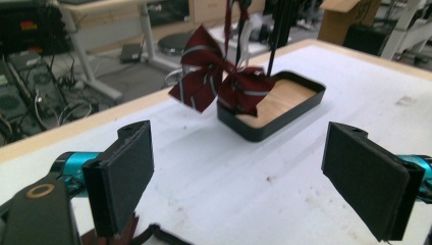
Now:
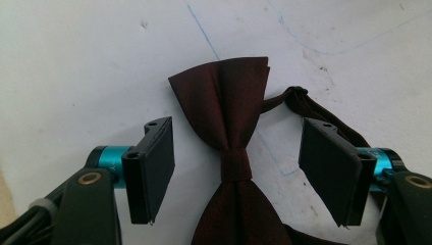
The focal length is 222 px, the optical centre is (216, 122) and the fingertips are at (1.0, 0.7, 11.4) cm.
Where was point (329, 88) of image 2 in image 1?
[184, 220]
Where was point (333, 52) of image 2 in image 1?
[187, 198]
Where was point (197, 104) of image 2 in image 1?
out of view
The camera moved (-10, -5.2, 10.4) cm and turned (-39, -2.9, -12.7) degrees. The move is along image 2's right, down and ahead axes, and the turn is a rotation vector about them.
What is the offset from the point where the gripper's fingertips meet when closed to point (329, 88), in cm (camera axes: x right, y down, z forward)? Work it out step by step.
Match in image 1: (184, 220)
Lens distortion: small
Without the rotation = (184, 220) rotated by (39, 2.9, 12.7) degrees = (194, 55)
Shift in x = 194 − 329 = -135 px
Pixels from centre = 194 − 216 = -22 px
Depth = (focal length × move right − pixels from centre × move ahead) ÷ shift = (222 × (-10) − (-22) × 10.4) ÷ (-135) = (-2220 − (-228.8)) ÷ (-135) = -1991.2 ÷ (-135) = 14.7 cm
Right of the camera = (x − centre x) × depth ÷ focal length = (329 − 216) × 14.7 ÷ 222 = 7.5 cm
Down from the camera = (y − centre y) × depth ÷ focal length = (88 − 122) × 14.7 ÷ 222 = -2.3 cm
Offset = (right, down, depth) − fingertips = (7.5, -2.3, 14.7) − (1.0, 0.7, 11.4) = (6.5, -3.0, 3.3) cm
If I closed now, would that point be between the fingertips? no
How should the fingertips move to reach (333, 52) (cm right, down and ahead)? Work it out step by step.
Match in image 1: (187, 198)
Lens distortion: small
Without the rotation = (187, 198) rotated by (39, 2.9, 12.7) degrees = (200, 35)
Shift in x = 200 − 333 = -133 px
Pixels from centre = 200 − 216 = -16 px
Depth = (focal length × move right − pixels from centre × move ahead) ÷ shift = (222 × (-10) − (-16) × 10.4) ÷ (-133) = (-2220 − (-166.4)) ÷ (-133) = -2053.6 ÷ (-133) = 15.4 cm
Right of the camera = (x − centre x) × depth ÷ focal length = (333 − 216) × 15.4 ÷ 222 = 8.1 cm
Down from the camera = (y − centre y) × depth ÷ focal length = (52 − 122) × 15.4 ÷ 222 = -4.9 cm
Offset = (right, down, depth) − fingertips = (8.1, -4.9, 15.4) − (1.0, 0.7, 11.4) = (7.1, -5.6, 4.0) cm
If I closed now, would that point be between the fingertips? no
